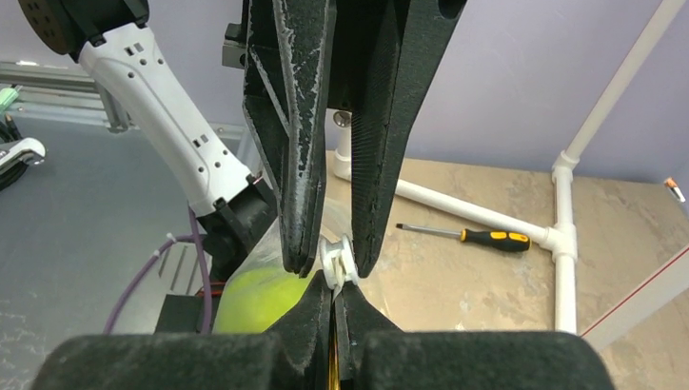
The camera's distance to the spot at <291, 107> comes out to 11.0 cm.
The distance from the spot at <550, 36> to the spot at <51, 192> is 77.3 cm.
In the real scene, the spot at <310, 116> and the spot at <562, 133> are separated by 75.3 cm, point to point.
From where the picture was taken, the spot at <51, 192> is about 59.5 cm away.
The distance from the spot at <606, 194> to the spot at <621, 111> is 14.8 cm.
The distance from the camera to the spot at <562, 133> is 74.1 cm.
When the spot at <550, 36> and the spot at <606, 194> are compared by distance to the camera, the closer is the spot at <550, 36>.
